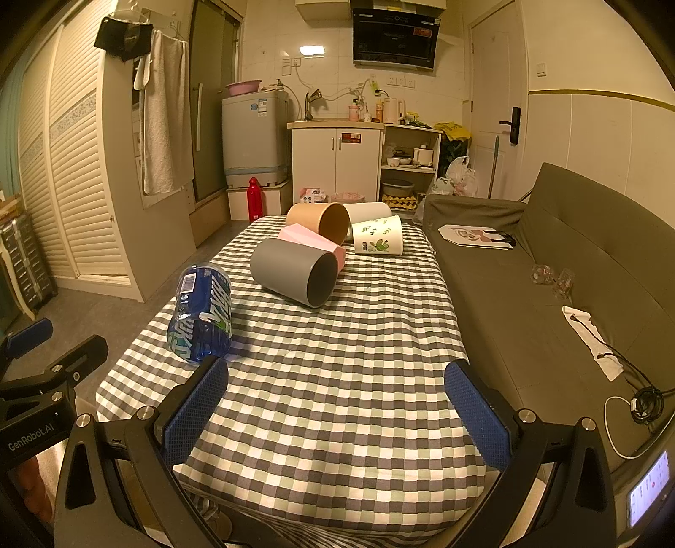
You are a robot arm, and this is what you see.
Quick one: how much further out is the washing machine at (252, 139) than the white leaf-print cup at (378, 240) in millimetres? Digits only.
1303
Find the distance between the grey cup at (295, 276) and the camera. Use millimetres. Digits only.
295
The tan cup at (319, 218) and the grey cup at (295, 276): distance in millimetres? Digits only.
152
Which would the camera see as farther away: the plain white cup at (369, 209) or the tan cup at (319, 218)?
plain white cup
